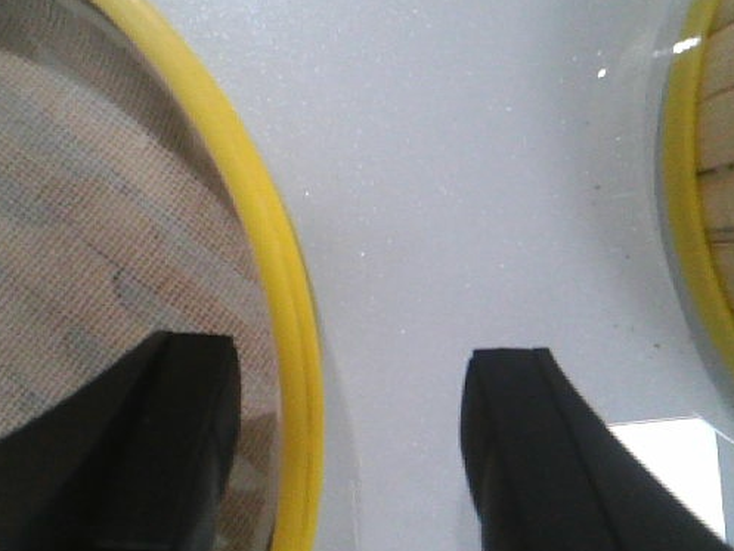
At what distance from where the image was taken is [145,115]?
156mm

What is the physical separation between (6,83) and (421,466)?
137 mm

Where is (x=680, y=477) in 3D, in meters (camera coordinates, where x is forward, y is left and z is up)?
(0.201, -0.084, -0.054)

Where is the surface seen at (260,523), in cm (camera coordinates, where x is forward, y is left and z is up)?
(16.1, 2.3, -5.3)

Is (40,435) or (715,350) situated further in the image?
(715,350)

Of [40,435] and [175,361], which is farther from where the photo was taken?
[175,361]

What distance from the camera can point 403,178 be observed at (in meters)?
0.196

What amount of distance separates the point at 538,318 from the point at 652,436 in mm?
44

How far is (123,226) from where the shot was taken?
0.530 ft

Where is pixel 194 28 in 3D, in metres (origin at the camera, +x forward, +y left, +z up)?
(0.190, 0.046, 0.066)

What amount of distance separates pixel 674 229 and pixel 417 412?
0.085 m

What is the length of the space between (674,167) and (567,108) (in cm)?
3.2

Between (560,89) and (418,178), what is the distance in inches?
1.85

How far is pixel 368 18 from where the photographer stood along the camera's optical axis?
19.5 centimetres

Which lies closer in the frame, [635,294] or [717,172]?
[717,172]

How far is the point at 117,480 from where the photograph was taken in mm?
82

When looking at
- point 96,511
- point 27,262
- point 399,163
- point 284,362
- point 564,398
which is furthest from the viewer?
point 399,163

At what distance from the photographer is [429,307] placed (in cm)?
19.6

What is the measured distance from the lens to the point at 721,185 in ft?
0.578

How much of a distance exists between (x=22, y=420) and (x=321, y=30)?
12.1cm

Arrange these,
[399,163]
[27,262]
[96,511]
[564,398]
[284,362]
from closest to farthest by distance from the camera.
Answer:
[96,511] < [564,398] < [284,362] < [27,262] < [399,163]

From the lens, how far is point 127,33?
12.7 centimetres

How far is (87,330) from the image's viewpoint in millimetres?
162
